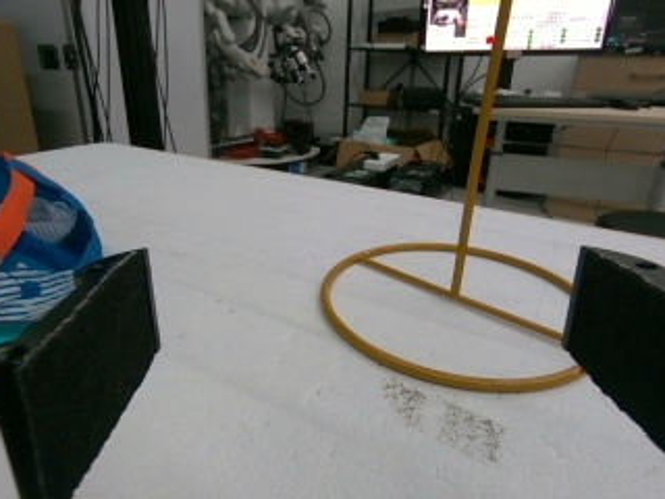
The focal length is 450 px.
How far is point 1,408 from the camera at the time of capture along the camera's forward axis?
0.052m

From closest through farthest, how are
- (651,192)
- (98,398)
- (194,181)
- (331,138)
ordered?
(98,398)
(194,181)
(651,192)
(331,138)

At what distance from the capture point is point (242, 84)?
9.689 ft

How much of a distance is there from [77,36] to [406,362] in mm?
1397

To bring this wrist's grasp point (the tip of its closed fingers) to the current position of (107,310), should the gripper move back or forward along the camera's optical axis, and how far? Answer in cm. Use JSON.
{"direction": "back", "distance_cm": 4.1}

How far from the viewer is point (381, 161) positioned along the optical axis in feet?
6.072

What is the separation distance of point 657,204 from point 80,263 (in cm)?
195.4

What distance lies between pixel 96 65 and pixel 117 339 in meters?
1.518

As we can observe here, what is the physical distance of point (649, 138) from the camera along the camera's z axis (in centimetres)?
209.9

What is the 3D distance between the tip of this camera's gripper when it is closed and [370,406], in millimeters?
98

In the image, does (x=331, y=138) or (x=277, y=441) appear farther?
(x=331, y=138)

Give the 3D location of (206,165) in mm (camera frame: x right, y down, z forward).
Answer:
(-164, -109, 579)

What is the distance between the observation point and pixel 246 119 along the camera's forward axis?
3.031 m

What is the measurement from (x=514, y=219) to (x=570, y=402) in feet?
0.812

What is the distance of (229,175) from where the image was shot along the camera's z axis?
0.531 m

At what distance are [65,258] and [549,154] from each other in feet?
8.245

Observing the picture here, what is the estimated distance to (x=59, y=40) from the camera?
1902mm

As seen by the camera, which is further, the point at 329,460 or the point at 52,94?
the point at 52,94

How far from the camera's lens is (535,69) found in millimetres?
2819

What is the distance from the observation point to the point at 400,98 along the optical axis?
3.065 m

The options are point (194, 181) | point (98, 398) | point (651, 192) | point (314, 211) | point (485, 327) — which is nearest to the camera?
point (98, 398)

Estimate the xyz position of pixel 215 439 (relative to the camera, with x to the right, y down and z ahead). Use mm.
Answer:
(-45, 73, 170)

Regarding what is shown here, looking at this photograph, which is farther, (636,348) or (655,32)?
(655,32)

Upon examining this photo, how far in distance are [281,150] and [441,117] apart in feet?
3.487

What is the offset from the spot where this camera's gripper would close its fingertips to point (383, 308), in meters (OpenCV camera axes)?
(0.025, 0.028, 0.151)

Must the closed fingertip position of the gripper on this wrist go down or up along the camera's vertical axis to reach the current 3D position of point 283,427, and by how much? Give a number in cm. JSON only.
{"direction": "down", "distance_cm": 6.4}

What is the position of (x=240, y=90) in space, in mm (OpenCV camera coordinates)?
(-618, -1059, 2975)
